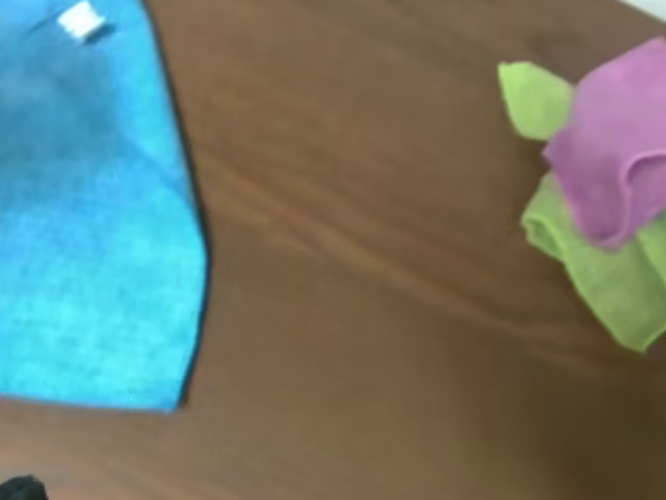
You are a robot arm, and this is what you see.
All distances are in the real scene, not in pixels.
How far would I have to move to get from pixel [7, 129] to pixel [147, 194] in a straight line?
roughly 3.9 inches

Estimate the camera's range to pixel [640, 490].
Pixel [640, 490] sits about 16.0 inches away.

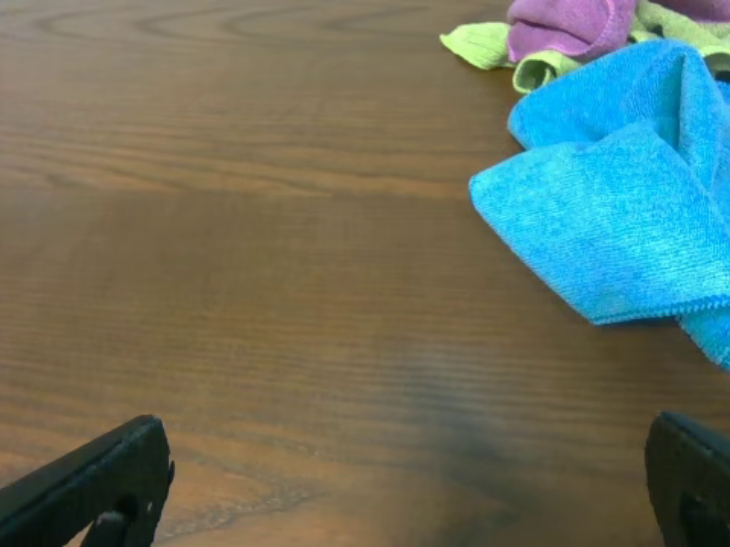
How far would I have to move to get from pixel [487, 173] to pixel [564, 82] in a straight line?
roughly 3.0 inches

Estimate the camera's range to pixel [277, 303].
Pixel [277, 303] sits about 10.7 inches away.

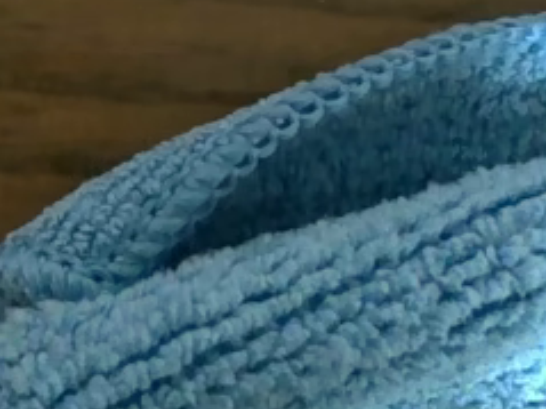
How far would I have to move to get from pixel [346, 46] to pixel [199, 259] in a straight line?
roughly 1.2 inches

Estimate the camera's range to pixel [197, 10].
Pixel [197, 10] sits about 3.3 inches away.

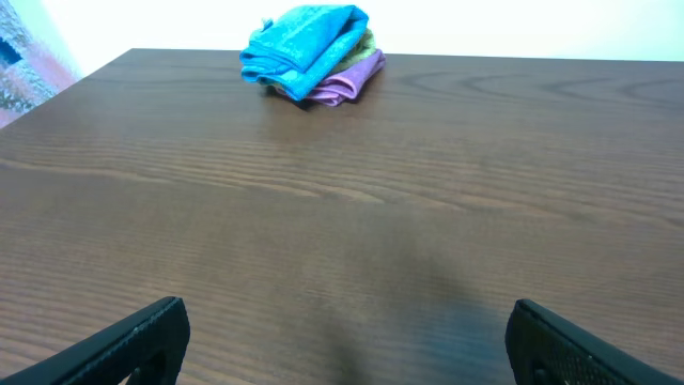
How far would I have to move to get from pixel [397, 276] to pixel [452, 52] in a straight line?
roughly 17.9 inches

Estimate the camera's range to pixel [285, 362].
Pixel [285, 362] sits about 8.9 inches away.

